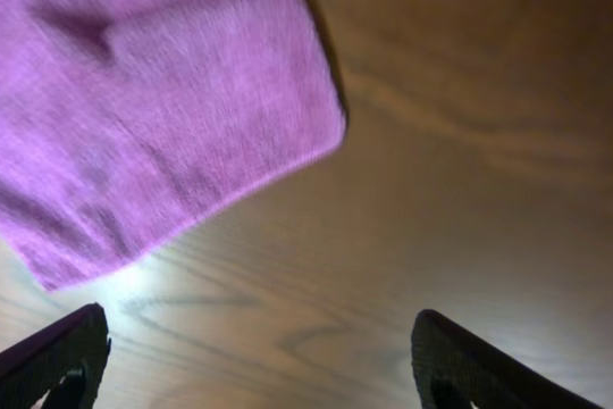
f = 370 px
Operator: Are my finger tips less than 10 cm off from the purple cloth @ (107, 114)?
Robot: no
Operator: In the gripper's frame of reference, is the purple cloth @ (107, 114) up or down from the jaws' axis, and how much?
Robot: 2.1 cm up
